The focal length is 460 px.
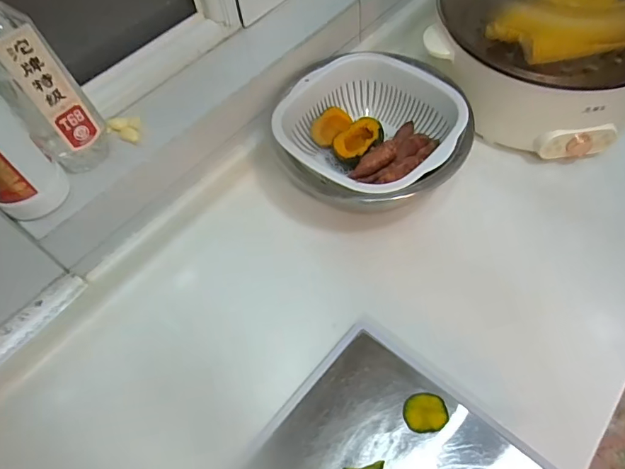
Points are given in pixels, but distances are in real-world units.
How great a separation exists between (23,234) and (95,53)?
9.86 inches

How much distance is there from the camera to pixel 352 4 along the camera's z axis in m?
0.750

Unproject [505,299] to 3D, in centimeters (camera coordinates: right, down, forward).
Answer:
(28.9, 9.7, 66.3)

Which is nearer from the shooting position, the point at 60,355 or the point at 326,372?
the point at 326,372

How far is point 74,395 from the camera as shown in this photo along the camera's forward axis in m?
0.592

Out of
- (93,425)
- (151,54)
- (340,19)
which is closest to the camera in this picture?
(93,425)

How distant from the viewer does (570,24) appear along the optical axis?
23.64 inches

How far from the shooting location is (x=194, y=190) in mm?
680

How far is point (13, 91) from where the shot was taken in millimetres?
488

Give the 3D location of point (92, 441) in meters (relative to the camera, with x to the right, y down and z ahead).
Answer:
(-0.269, 0.254, 0.584)

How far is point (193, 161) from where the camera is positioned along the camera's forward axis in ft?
2.191

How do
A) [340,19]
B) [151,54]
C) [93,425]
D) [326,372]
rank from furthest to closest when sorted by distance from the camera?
1. [340,19]
2. [151,54]
3. [93,425]
4. [326,372]

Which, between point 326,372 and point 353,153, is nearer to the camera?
point 326,372

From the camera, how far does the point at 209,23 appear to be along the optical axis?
2.257 ft

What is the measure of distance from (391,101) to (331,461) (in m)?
0.523

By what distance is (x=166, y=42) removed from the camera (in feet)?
2.169

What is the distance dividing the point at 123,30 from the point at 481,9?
1.650 ft

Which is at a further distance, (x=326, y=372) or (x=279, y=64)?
(x=279, y=64)

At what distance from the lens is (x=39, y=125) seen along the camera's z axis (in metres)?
0.528

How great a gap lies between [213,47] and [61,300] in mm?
413

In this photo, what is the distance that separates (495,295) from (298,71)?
0.464m

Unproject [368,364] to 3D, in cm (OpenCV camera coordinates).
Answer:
(6.8, 15.6, 54.4)

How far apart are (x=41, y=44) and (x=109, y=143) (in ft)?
0.487
